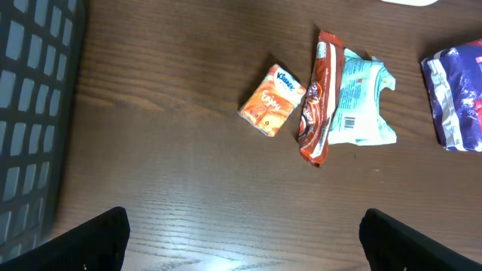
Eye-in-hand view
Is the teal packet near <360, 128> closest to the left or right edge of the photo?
right
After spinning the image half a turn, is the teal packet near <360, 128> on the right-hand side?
no
